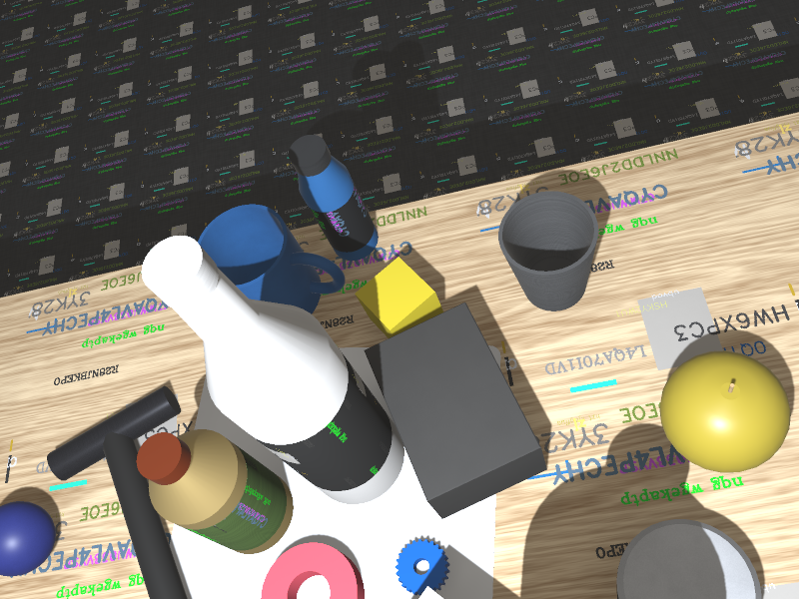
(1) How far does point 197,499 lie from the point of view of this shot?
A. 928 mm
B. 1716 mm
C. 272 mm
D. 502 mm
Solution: D. 502 mm
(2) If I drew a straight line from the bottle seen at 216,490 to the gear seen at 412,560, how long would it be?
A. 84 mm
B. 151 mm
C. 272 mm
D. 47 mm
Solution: B. 151 mm
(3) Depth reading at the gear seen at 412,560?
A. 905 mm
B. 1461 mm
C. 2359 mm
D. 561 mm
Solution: D. 561 mm
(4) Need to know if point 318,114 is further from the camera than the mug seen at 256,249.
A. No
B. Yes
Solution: B. Yes
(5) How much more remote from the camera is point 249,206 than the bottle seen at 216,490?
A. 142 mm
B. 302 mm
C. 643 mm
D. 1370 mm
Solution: A. 142 mm
